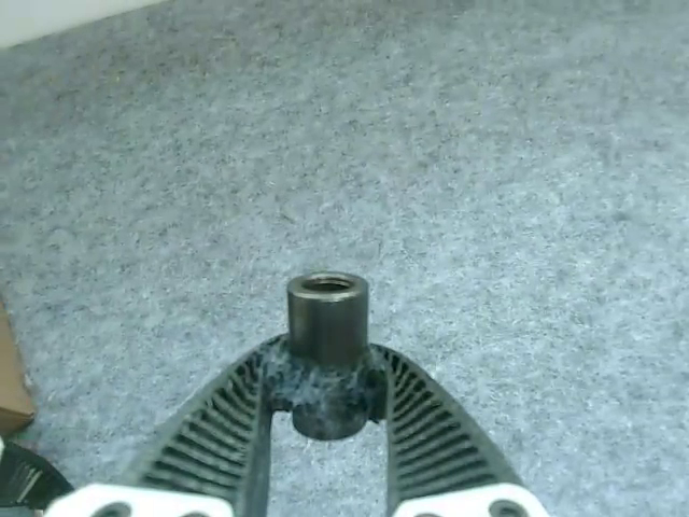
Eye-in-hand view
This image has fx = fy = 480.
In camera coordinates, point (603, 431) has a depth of 7.5 inches.
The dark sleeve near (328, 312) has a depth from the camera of 3.8 inches.
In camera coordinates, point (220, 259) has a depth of 9.8 inches.
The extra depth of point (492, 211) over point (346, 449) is 1.7 inches.
